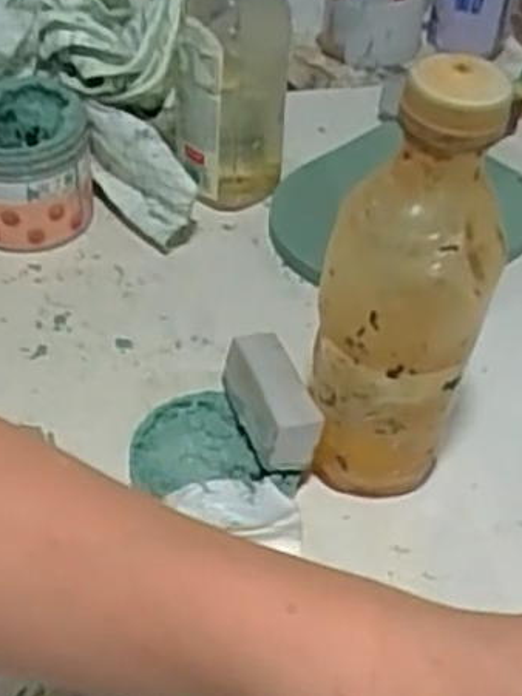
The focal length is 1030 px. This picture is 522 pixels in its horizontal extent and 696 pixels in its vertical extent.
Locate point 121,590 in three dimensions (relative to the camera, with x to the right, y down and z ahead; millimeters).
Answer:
(-35, 61, 254)

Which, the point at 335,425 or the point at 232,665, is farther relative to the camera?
the point at 335,425

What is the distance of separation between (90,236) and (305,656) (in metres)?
0.447

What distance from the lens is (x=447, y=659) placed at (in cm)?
22.8

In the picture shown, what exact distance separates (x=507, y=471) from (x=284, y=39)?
28.4 cm

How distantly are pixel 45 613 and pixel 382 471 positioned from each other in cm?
25.3

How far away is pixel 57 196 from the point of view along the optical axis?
2.012ft

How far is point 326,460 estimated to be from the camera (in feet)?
1.646

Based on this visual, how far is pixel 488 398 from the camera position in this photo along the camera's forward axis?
564 millimetres

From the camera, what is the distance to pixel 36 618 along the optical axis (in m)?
0.263

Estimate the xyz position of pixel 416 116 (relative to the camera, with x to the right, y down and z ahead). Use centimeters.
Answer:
(5.6, -8.4, 38.5)

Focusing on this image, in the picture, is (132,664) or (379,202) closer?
(132,664)

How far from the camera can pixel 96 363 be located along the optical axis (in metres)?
0.572

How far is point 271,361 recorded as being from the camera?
514 mm

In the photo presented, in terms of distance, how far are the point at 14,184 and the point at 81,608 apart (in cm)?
39.2

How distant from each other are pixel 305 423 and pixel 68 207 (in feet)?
0.765

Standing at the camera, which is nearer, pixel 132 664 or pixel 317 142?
pixel 132 664

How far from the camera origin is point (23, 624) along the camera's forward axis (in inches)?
10.41

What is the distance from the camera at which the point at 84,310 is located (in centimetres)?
59.7

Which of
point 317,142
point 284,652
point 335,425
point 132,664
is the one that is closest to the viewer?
point 284,652

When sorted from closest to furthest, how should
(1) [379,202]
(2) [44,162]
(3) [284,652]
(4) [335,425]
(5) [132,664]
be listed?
1. (3) [284,652]
2. (5) [132,664]
3. (1) [379,202]
4. (4) [335,425]
5. (2) [44,162]

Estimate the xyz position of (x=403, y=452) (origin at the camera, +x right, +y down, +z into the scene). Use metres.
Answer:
(0.066, 0.049, 0.478)

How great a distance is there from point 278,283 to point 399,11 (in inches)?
12.56
